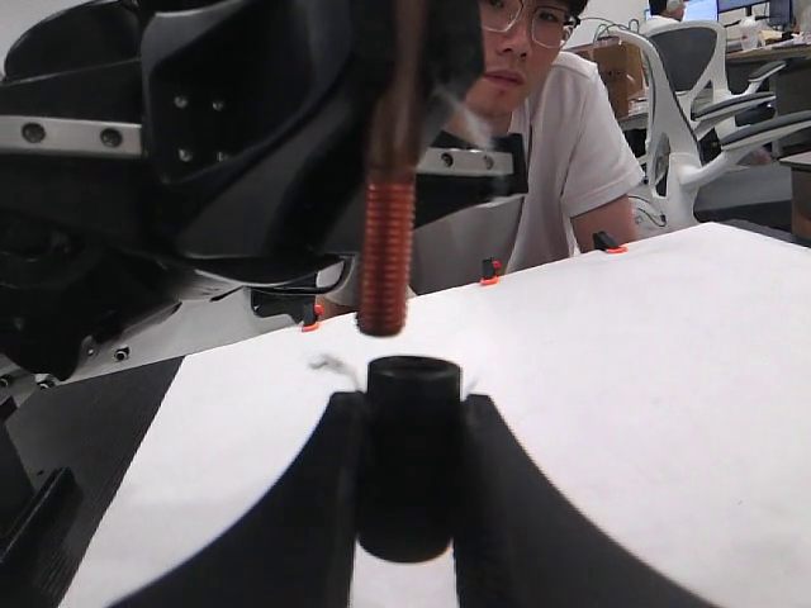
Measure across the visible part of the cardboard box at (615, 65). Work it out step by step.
True size ≈ 23.8 cm
Edge pixels: (599, 41), (637, 98)
Size in the image = √((637 - 599)² + (98 - 41)²) = 69 px
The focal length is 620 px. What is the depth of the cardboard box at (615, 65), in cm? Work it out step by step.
Distance = focal length × true size / size in the image = 620 × 23.8 / 69 = 213.9 cm
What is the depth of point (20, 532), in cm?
36.0
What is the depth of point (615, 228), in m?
0.742
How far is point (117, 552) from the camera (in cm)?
34.3
